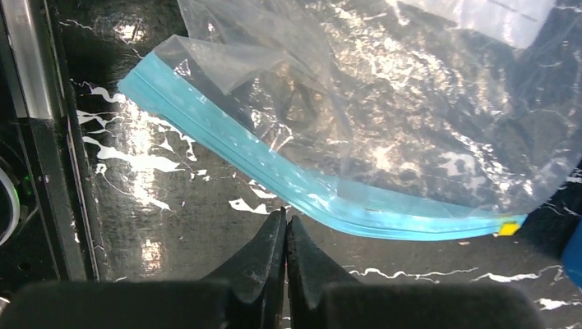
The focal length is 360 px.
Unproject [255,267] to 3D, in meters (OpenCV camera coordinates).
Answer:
(-0.009, 0.026, 0.088)

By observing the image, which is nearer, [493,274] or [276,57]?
[276,57]

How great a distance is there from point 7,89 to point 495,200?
27.4 cm

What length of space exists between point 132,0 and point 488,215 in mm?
233

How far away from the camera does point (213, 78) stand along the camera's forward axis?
16.2cm

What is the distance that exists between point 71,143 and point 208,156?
0.210 feet

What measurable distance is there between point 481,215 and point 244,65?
0.175 metres

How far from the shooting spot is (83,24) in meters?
0.148

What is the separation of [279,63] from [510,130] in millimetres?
144

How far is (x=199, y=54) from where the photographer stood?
15.7 centimetres

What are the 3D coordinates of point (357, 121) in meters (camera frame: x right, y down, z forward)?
(0.035, -0.022, 0.189)

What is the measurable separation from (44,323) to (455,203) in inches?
9.08

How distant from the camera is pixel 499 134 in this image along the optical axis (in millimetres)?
210

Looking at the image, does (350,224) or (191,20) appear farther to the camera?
(350,224)

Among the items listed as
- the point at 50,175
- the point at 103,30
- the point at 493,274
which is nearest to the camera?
the point at 103,30

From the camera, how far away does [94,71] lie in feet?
0.512

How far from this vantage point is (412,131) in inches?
7.80

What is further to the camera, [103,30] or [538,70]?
[538,70]

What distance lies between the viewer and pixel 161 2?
150 mm

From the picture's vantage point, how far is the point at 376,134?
194 mm

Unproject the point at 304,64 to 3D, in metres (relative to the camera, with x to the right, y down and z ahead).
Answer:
(0.006, -0.047, 0.170)

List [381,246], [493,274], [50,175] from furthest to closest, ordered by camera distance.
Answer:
[493,274] → [381,246] → [50,175]

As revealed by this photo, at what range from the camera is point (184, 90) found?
160 millimetres
